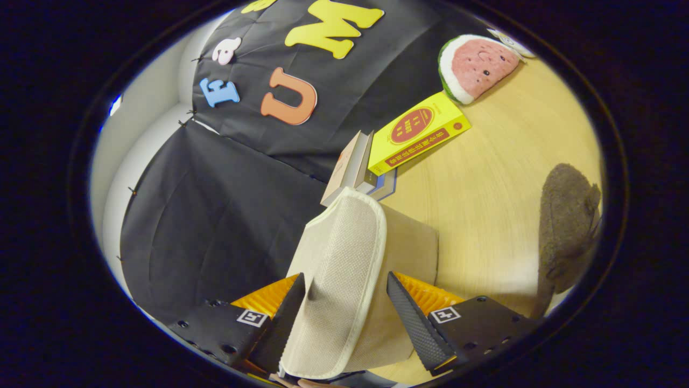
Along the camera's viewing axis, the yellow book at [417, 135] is 0.334 m out.
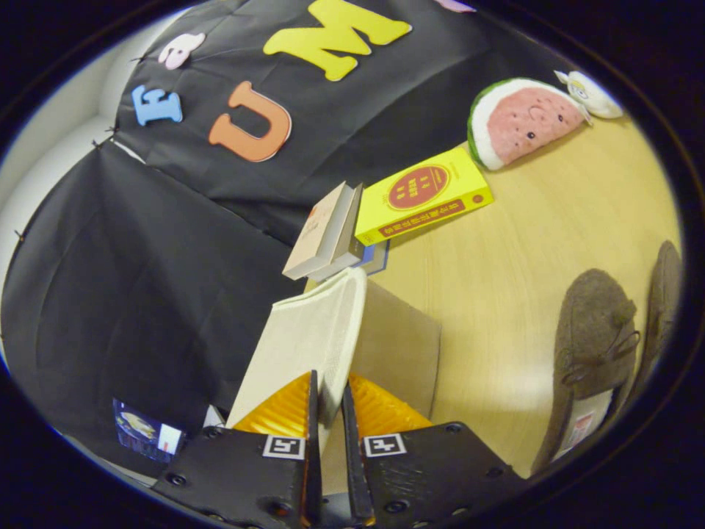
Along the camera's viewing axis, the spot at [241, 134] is 0.678 m out.
